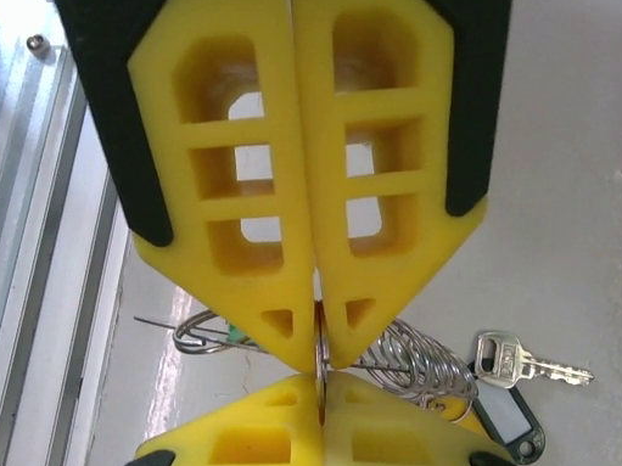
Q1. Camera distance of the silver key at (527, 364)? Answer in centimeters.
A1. approximately 21.9 cm

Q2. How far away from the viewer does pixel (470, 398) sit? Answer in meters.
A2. approximately 0.215 m

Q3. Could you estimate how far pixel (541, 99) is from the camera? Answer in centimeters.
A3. approximately 24.2 cm

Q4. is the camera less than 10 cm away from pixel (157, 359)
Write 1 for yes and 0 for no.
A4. 0

